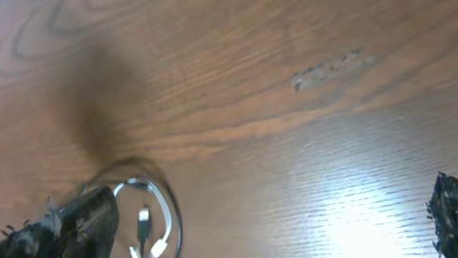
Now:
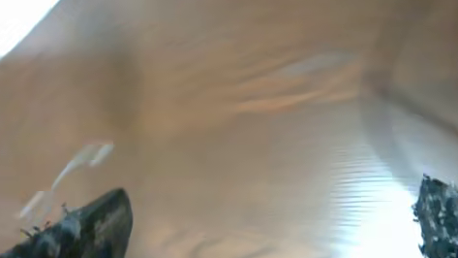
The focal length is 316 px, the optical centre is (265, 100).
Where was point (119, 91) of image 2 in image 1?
[61, 135]
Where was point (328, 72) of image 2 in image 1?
[349, 82]
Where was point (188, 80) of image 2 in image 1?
[160, 111]
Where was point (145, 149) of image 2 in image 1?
hidden
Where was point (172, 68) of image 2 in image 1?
[137, 98]
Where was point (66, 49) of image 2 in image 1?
out of view
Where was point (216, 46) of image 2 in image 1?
[197, 65]
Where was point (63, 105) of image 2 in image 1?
out of view
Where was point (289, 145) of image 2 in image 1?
[304, 174]
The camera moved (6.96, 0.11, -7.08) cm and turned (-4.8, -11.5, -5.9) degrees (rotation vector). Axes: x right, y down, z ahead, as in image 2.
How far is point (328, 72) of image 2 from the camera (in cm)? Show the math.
Match in image 1: (349, 82)
Lens distortion: small
With the camera's turn undone = (349, 82) rotated by (4.8, 11.5, 5.9) degrees = (426, 66)
Parallax in x = 426 - 328 = 98 px
Pixels from centre = 426 - 265 = 161 px
Depth = (focal length * move right - pixels from centre * move ahead) / parallax = (316 * 6.96 - 161 * (-7.08)) / 98 = (2199.36 - (-1139.88)) / 98 = 3339.24 / 98 = 34.1 cm
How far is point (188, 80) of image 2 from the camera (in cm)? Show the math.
Match in image 1: (160, 111)
Lens distortion: small
With the camera's turn undone = (160, 111) rotated by (4.8, 11.5, 5.9) degrees = (227, 77)
Parallax in x = 227 - 188 = 39 px
Pixels from centre = 227 - 265 = -38 px
Depth = (focal length * move right - pixels from centre * move ahead) / parallax = (316 * 6.96 - (-38) * (-7.08)) / 39 = (2199.36 - 269.04) / 39 = 1930.32 / 39 = 49.5 cm
